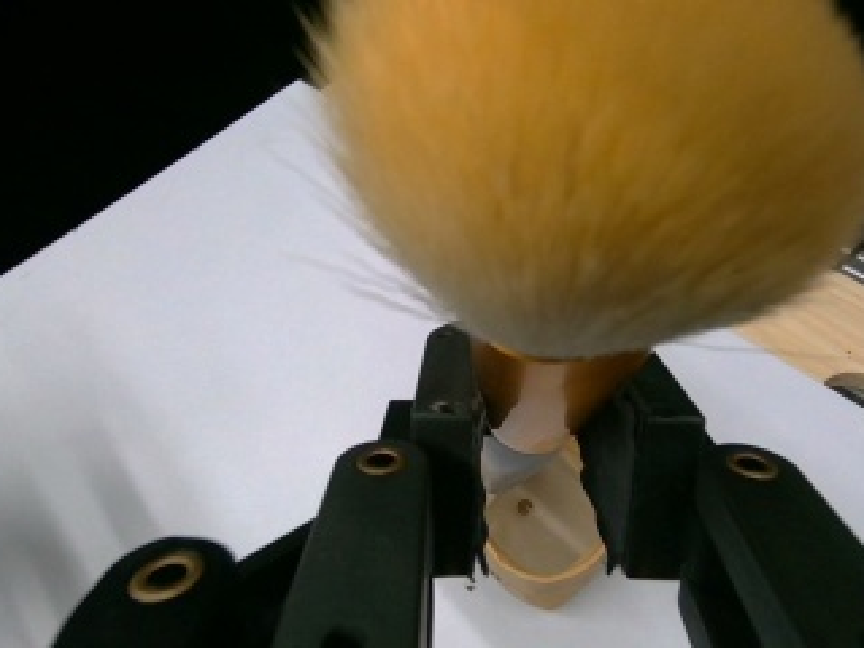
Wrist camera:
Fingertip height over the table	22.8 cm.
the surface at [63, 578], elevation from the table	0.0 cm.
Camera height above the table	32.6 cm.
